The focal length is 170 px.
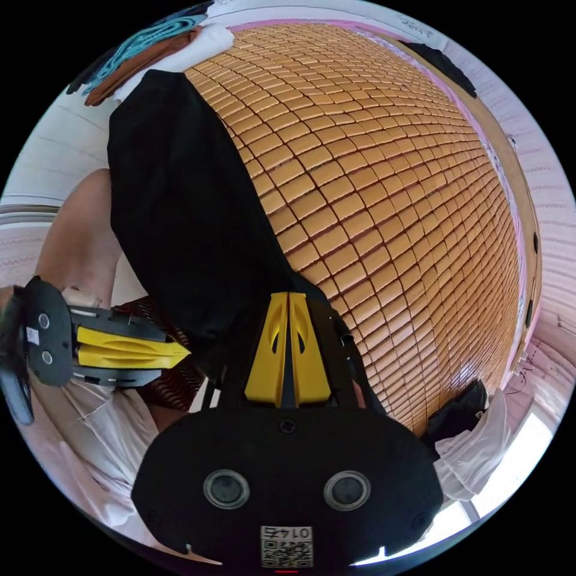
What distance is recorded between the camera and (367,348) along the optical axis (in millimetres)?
252

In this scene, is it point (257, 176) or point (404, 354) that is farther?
point (404, 354)

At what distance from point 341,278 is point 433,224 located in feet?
0.709

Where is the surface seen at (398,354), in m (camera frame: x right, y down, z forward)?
(0.199, 0.112, 0.263)

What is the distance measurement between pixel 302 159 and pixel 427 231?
240 mm

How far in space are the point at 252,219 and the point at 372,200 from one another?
0.175 meters

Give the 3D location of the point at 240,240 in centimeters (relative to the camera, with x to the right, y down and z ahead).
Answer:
(-6.3, -6.7, 20.5)

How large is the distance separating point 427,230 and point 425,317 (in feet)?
0.516

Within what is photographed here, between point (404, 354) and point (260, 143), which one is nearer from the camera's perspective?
point (260, 143)

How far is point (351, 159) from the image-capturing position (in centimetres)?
19.7

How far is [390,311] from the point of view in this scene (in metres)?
0.243

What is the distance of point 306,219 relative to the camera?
208mm

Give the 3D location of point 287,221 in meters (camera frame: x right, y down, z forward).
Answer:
(-0.003, -0.093, 0.206)

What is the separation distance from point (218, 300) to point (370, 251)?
0.224 metres

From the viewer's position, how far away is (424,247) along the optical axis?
0.760ft

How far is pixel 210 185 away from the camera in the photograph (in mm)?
183

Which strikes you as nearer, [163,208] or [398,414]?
[163,208]

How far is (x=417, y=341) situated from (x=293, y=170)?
0.357 meters

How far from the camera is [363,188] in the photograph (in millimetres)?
207

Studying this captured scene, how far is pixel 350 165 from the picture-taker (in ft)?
0.651

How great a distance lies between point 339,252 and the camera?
0.220 m
